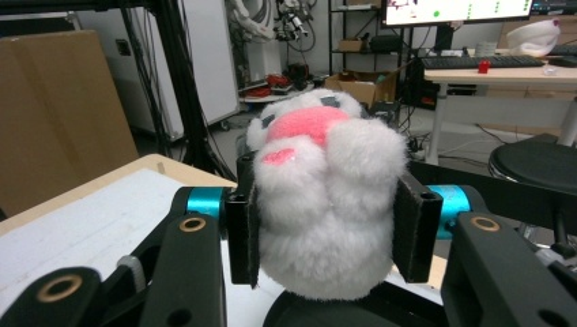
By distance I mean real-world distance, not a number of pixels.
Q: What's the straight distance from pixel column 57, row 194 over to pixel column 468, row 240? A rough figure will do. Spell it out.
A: seven feet
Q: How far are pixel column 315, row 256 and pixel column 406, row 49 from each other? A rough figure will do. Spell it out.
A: ten feet
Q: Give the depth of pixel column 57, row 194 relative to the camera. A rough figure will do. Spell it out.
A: five feet
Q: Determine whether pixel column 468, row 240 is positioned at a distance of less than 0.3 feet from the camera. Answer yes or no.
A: yes
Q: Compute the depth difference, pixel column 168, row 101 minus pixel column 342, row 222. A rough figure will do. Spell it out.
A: six feet
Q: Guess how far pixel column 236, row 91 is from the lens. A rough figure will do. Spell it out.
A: nine feet
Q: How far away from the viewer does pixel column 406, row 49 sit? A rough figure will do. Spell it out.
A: nine feet
